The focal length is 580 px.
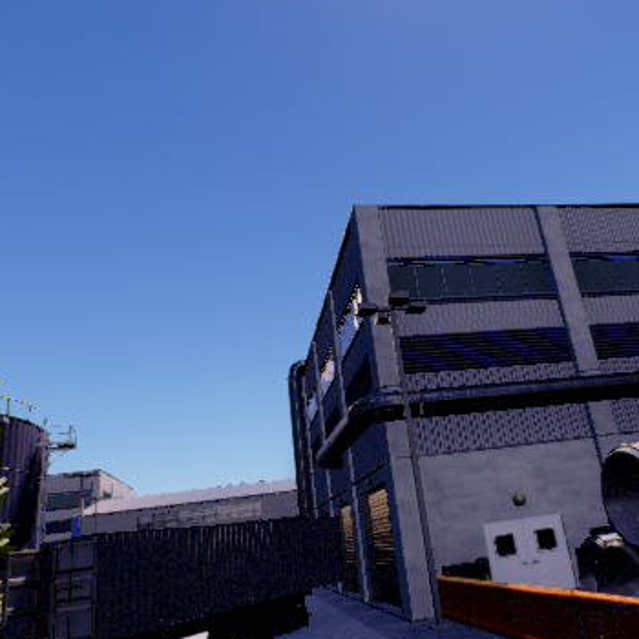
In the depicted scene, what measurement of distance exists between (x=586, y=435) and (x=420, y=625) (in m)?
9.35

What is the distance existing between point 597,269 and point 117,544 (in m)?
20.7

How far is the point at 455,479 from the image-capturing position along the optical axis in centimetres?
1996

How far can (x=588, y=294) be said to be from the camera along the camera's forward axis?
23360mm

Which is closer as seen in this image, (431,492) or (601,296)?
(431,492)

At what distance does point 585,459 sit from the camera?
68.0 feet

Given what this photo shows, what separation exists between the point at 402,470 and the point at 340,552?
545cm

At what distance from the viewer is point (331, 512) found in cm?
3428

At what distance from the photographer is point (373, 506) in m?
25.2

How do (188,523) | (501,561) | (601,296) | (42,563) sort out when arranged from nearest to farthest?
1. (42,563)
2. (501,561)
3. (601,296)
4. (188,523)

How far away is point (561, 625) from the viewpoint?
1053 cm

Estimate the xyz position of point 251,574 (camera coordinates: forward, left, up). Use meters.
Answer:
(18.60, 2.05, -8.05)

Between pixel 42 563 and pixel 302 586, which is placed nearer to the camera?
pixel 42 563

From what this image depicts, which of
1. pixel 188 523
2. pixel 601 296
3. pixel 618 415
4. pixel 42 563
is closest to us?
pixel 42 563

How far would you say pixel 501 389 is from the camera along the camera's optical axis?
19808mm

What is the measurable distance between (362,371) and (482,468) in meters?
6.53

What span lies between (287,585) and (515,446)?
30.5ft

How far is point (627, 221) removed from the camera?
82.1 feet

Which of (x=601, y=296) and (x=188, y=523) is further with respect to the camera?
(x=188, y=523)

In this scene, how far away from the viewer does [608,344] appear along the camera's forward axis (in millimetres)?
22621

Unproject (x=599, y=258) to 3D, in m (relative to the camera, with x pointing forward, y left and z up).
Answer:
(24.14, -12.17, 2.62)

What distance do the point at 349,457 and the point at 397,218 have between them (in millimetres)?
11514

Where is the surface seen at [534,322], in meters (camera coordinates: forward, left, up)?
(22.60, -8.66, -0.13)
